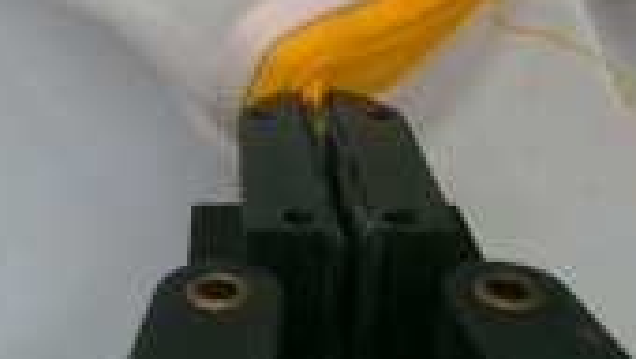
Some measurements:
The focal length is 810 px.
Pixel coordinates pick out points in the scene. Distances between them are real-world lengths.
Distance between the point at (166, 39) and the point at (267, 259) please
Round it. Tell me briefly.
Answer: The distance is about 9 centimeters.
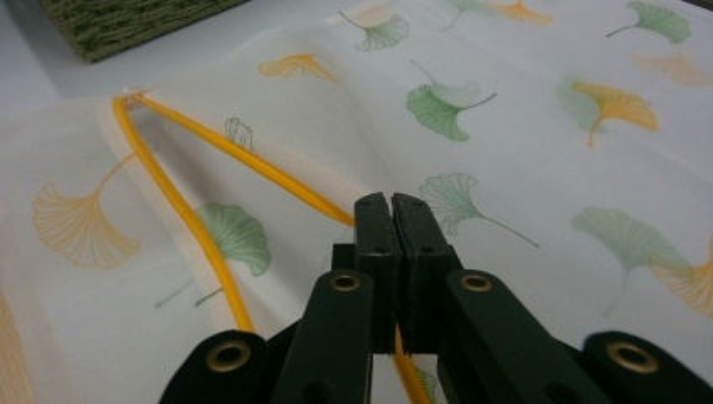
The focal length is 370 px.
Distance between the point at (162, 339) and the point at (24, 216) please
Round it. Tell me briefly.
Answer: The distance is about 11 centimeters.
